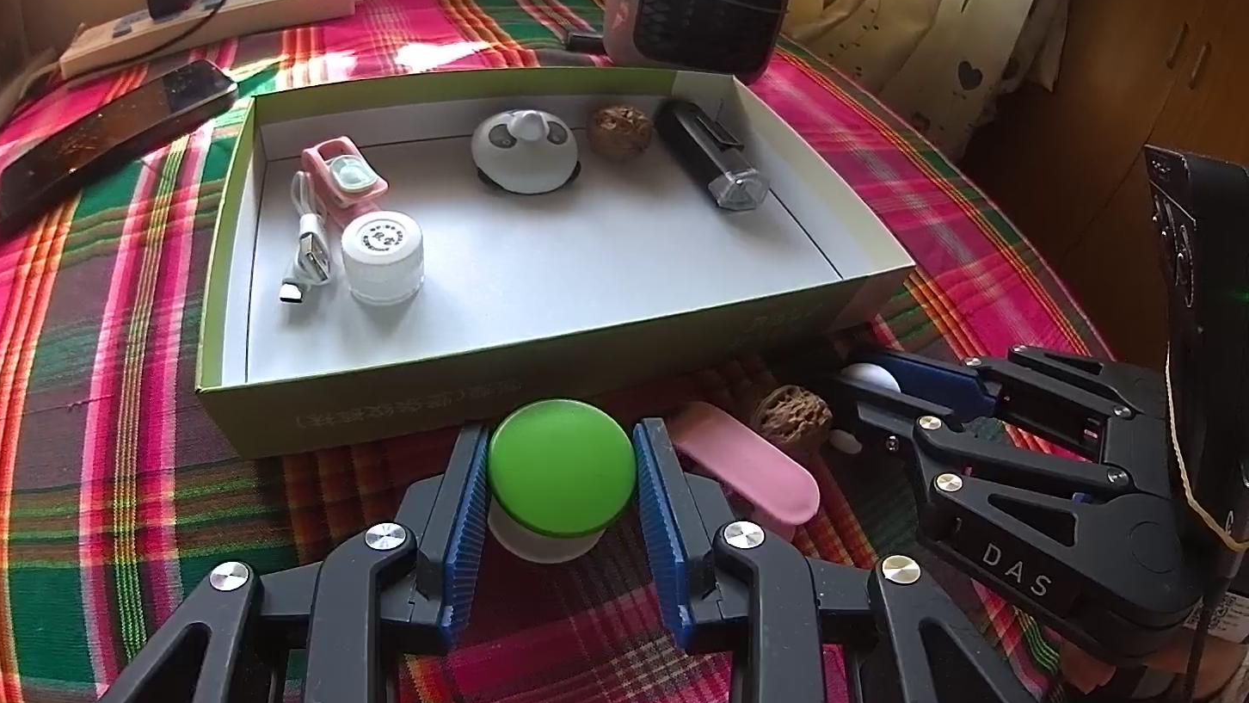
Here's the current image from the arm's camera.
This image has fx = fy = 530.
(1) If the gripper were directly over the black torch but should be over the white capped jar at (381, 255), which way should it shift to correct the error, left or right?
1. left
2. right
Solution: 1
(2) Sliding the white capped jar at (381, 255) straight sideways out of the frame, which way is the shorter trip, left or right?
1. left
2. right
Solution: 1
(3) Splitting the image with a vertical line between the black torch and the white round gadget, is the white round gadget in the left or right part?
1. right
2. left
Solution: 2
